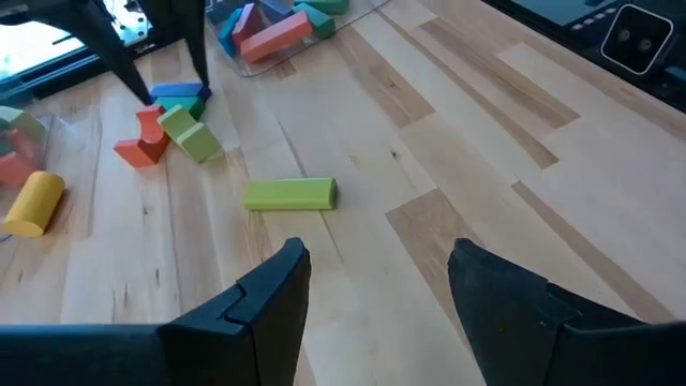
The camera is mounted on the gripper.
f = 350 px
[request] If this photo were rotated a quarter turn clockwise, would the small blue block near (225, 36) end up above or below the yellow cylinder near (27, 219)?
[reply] below
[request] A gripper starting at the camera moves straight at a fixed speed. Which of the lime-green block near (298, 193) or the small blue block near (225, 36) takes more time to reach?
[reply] the small blue block
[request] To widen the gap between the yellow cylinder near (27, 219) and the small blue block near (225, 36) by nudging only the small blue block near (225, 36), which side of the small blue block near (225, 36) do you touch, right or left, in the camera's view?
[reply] left
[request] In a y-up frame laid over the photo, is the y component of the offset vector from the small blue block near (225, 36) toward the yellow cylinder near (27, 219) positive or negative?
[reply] negative
